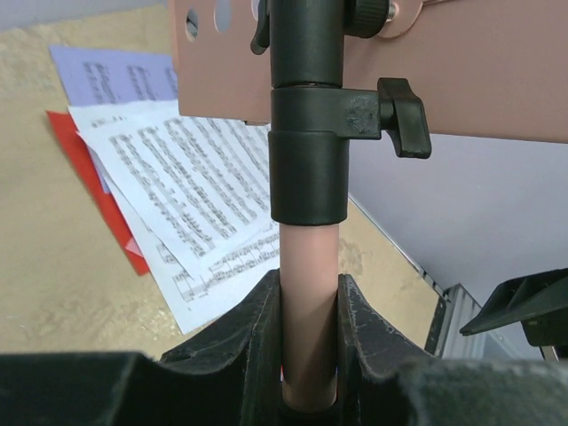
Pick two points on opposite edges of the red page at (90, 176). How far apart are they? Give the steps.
Real size ~ 20.7 cm
Endpoints: (55, 112), (142, 273)
Size in pixels = sqrt((142 - 55)**2 + (273 - 112)**2) = 183 px
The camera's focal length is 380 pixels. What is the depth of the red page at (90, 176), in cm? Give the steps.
Depth = focal length * real size / size in pixels = 380 * 20.7 / 183 = 43.0 cm
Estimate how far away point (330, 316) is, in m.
0.095
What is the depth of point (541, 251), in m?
0.656
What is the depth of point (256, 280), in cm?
49.2
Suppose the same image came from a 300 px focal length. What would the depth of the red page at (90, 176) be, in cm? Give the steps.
Depth = focal length * real size / size in pixels = 300 * 20.7 / 183 = 33.9 cm
